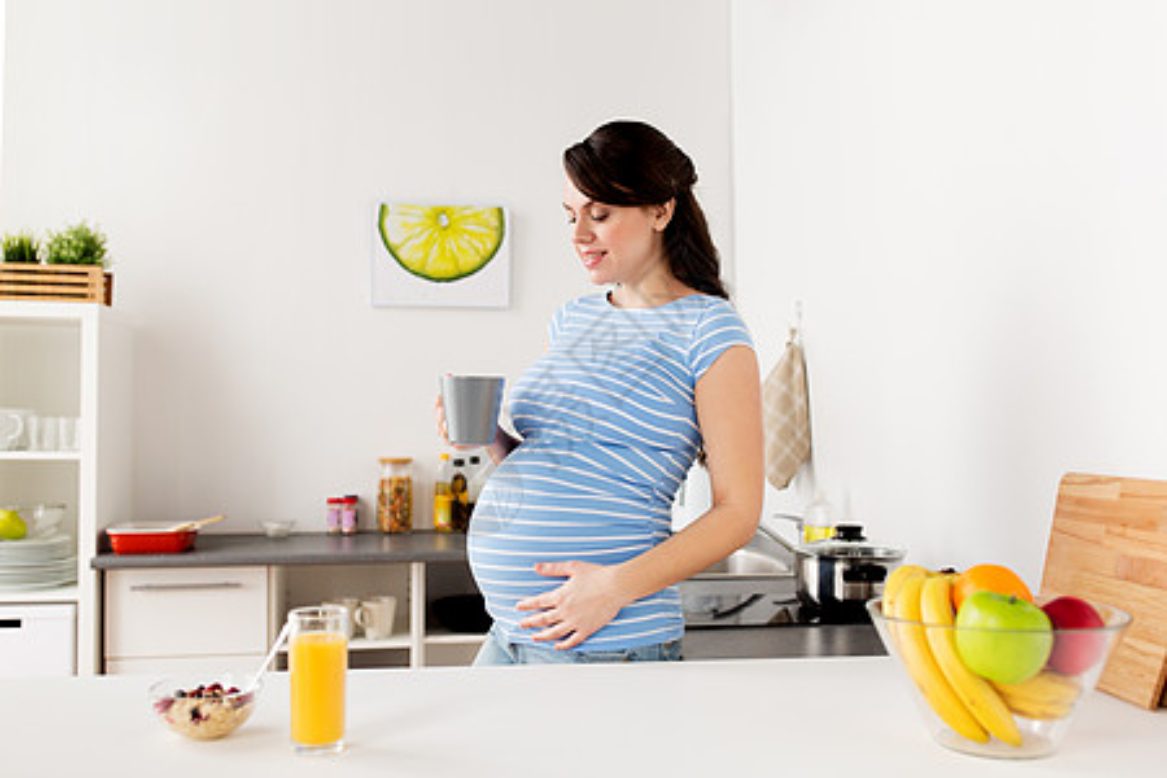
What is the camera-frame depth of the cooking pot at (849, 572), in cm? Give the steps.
Edges: (794, 563), (902, 563)
Actual size across the view ≈ 17.9 cm
Size in pixels = 902 - 794 = 108 px
Focal length ≈ 1070 px
Depth = focal length * actual size / size in pixels = 1070 * 17.9 / 108 = 177.3 cm
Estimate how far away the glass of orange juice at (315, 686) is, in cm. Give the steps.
Edges: (318, 606), (318, 750)
Actual size across the view ≈ 12.7 cm
Size in pixels = 750 - 606 = 144 px
Depth = focal length * actual size / size in pixels = 1070 * 12.7 / 144 = 94.4 cm
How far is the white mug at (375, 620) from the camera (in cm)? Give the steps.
Edges: (375, 596), (375, 640)
Actual size across the view ≈ 11.7 cm
Size in pixels = 640 - 596 = 44 px
Depth = focal length * actual size / size in pixels = 1070 * 11.7 / 44 = 284.5 cm
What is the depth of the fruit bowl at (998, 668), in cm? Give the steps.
Edges: (867, 607), (1112, 648)
Actual size across the view ≈ 21.5 cm
Size in pixels = sqrt((1112 - 867)^2 + (648 - 607)^2) = 248 px
Depth = focal length * actual size / size in pixels = 1070 * 21.5 / 248 = 92.8 cm
